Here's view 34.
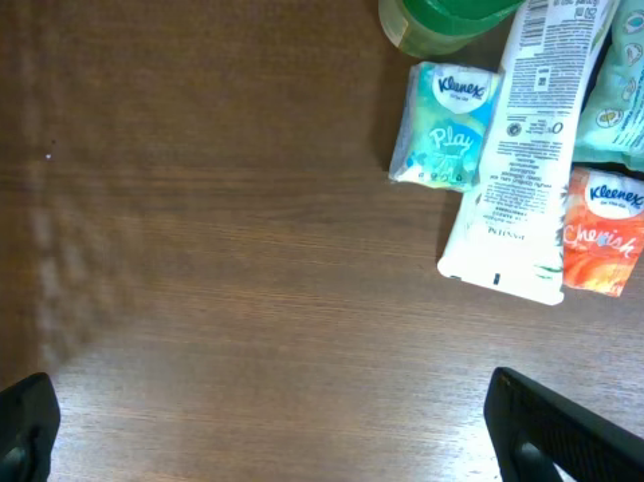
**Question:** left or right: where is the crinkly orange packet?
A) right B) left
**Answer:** A

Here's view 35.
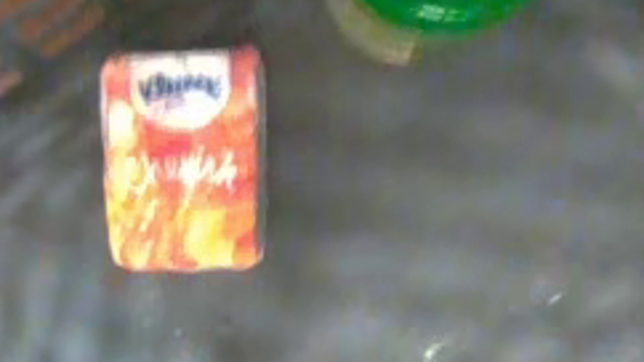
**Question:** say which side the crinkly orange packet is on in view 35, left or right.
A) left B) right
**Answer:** A

